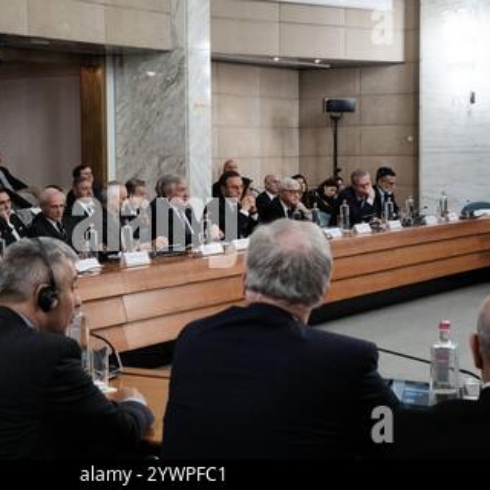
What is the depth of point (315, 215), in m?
8.254
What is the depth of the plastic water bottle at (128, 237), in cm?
625.0
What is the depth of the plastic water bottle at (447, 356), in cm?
276.0
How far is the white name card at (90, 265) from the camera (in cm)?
563.3
